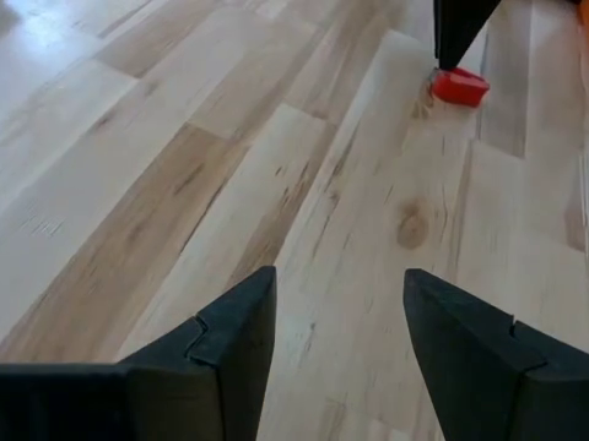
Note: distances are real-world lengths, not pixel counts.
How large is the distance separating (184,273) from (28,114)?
13.8 cm

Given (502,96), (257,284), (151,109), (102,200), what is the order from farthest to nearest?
(502,96) → (151,109) → (102,200) → (257,284)

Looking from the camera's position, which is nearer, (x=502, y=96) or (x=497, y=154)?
(x=497, y=154)

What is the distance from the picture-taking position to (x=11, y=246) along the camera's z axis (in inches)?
7.44

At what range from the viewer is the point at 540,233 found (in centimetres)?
25.1

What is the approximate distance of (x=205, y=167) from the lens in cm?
23.4

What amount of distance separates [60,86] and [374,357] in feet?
0.80

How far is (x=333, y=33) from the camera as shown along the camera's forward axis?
333mm

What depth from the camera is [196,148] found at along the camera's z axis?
24.1 centimetres

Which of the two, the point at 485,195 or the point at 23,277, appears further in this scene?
the point at 485,195

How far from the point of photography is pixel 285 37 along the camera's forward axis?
0.32 m

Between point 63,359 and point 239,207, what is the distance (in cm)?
10.8

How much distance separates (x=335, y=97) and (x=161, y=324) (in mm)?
196

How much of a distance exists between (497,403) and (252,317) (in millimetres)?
45

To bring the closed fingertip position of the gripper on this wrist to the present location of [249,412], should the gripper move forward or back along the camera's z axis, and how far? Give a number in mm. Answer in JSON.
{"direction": "back", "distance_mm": 30}

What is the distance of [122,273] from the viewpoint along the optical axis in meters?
0.19

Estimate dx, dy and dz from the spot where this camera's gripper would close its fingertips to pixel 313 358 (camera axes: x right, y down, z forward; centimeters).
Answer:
(-0.5, 4.4, 7.5)

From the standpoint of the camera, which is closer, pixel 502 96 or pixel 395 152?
pixel 395 152

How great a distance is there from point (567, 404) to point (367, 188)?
0.666 feet

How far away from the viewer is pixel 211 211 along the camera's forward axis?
0.22 meters

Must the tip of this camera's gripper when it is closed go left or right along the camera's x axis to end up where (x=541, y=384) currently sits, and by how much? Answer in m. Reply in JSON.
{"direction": "right", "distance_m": 0.020}

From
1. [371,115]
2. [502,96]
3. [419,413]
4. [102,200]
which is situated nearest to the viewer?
[419,413]

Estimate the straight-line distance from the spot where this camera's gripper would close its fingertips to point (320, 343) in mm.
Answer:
88

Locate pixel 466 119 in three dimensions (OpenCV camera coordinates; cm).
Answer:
(13.3, -7.8, 30.2)

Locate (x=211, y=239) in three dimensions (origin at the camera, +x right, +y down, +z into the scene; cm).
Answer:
(-4.3, 1.0, 20.9)

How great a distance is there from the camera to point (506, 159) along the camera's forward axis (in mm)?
284

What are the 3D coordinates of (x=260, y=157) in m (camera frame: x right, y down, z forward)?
(-0.020, -0.039, 0.245)
